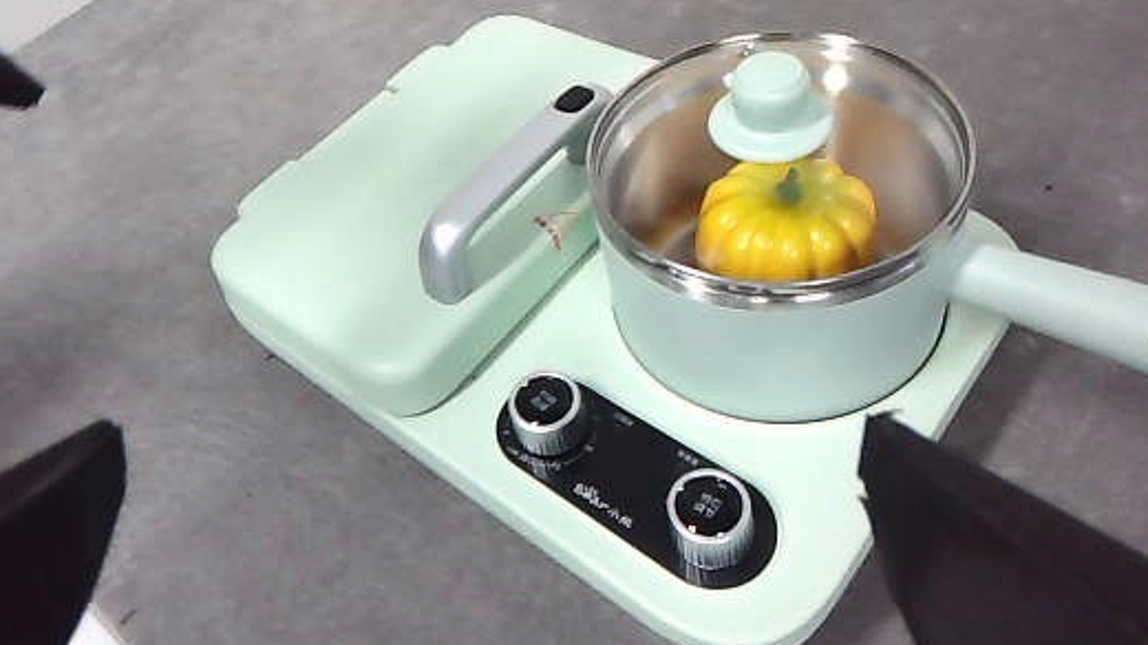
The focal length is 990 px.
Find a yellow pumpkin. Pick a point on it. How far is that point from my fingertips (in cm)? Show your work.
Where the fingertips would meet: at (498, 450), depth ≈ 12.3 cm
Yellow pumpkin: at (773, 219), depth ≈ 44.6 cm
Ahead = object depth - fingertip depth = 44.6 - 12.3 = 32.3 cm
Right of the fingertips ≈ 12.6 cm
Down from the fingertips ≈ -2.6 cm
Straight-line distance = √(ahead² + right² + down²) = √(32.3² + 12.6² + (-2.6)²) = 34.8 cm
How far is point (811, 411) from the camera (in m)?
0.43
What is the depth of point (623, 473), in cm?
43.1
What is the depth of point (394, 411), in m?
0.47
